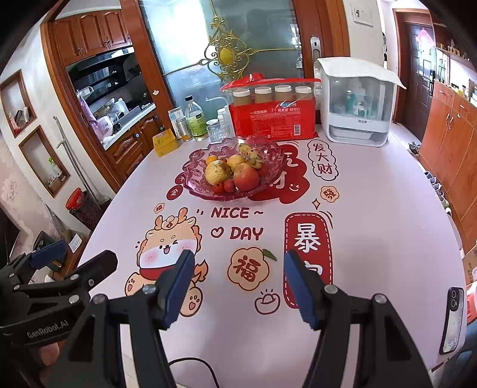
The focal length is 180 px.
Query: Can you tell whether the yellow fruit seen at (217, 171) is broader than 0.14 meters?
A) Yes
B) No
Result: B) No
Query: Straight-line distance, the red apple seen at (246, 175) to the yellow fruit seen at (217, 171)?
A) 0.076 meters
B) 0.035 meters
Result: A) 0.076 meters
Query: What's the range from the camera to the red apple seen at (246, 175)?
A) 0.420 meters
B) 0.281 meters
C) 0.626 meters
D) 0.934 meters
Result: A) 0.420 meters
Query: Which sits closer to the camera, the yellow fruit seen at (217, 171) or the small green leaf, in this frame?
A) the yellow fruit
B) the small green leaf
Result: B) the small green leaf
